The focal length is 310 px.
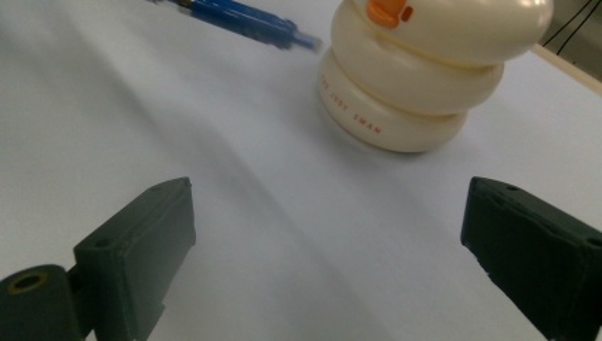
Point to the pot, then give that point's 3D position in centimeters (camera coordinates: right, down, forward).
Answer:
(428, 73), at (6.1, -4.6, 14.8)

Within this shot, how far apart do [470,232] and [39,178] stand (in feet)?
0.584

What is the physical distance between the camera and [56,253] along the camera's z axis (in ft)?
0.404

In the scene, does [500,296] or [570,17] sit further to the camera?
[570,17]

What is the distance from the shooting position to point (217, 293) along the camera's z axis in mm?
127

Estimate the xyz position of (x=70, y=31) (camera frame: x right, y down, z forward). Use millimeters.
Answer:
(-154, -92, 204)

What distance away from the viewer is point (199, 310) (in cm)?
12.2

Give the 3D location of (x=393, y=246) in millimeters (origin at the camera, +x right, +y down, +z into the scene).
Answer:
(47, 39, 156)

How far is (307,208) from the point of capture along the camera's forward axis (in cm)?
16.0

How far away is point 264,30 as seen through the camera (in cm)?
12.0

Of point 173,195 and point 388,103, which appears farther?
point 388,103

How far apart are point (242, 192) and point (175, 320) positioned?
6.4 cm

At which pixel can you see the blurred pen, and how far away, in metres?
(243, 22), 0.120 metres

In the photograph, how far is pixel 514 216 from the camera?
0.246 feet

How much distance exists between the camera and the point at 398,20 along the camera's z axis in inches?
5.23

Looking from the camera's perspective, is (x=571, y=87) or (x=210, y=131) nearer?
(x=210, y=131)

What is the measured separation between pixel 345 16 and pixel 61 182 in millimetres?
162

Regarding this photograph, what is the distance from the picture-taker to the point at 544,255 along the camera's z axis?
0.067 metres

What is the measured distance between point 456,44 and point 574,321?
0.366 ft
